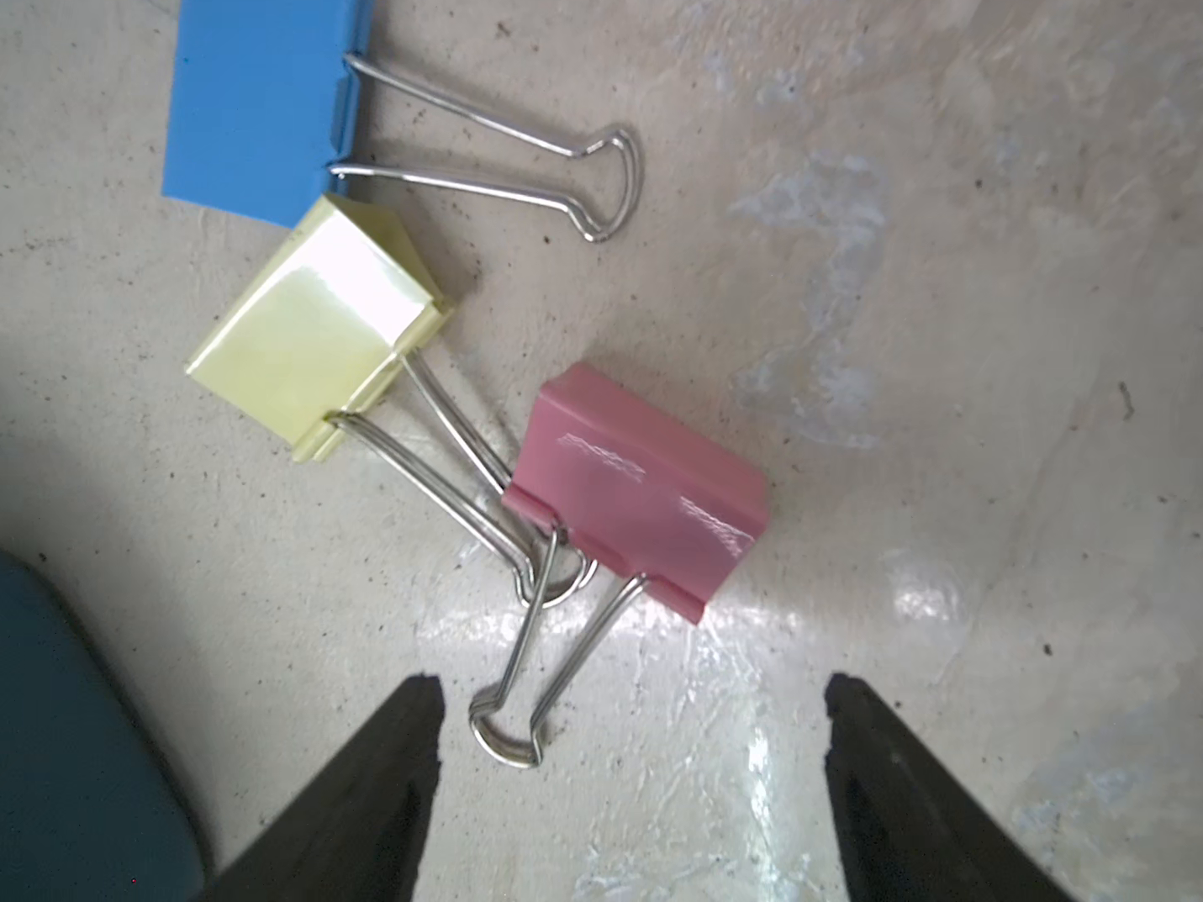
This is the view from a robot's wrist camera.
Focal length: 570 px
If the pink binder clip near (x=634, y=490) and the yellow clip near (x=342, y=304) were packed into a tray keeping their left-to-right order from the photo, which end would the yellow clip near (x=342, y=304) go in, right or left? Left.
Sorting by position in the frame with the lowest in the image listed first, which of the pink binder clip near (x=634, y=490) or the yellow clip near (x=342, y=304) comes first? The pink binder clip.
Which direction, right or left, is a sideways-moving arm going if it passes over the pink binder clip near (x=634, y=490) before the yellow clip near (x=342, y=304)? Left.
If the items were listed from top to bottom as they appear in the image, would the pink binder clip near (x=634, y=490) come after the yellow clip near (x=342, y=304)? Yes.
